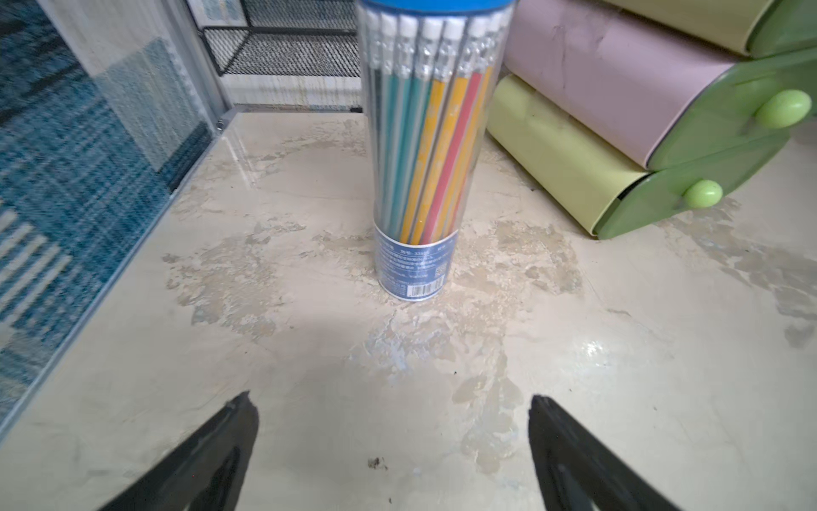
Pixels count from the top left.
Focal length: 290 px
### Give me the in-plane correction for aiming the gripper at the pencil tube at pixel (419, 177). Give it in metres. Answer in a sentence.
The offset is 0.013 metres to the right and 0.050 metres up.

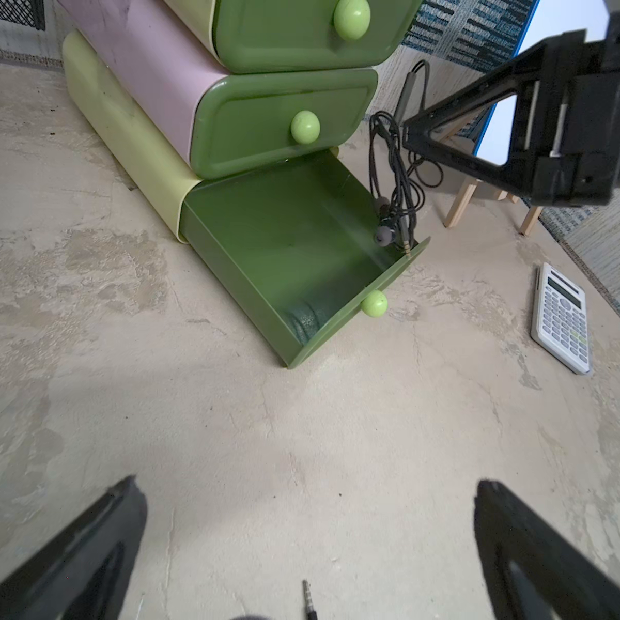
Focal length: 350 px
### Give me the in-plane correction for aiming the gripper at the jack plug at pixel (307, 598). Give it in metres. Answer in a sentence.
The offset is 0.003 metres to the left and 0.156 metres down.

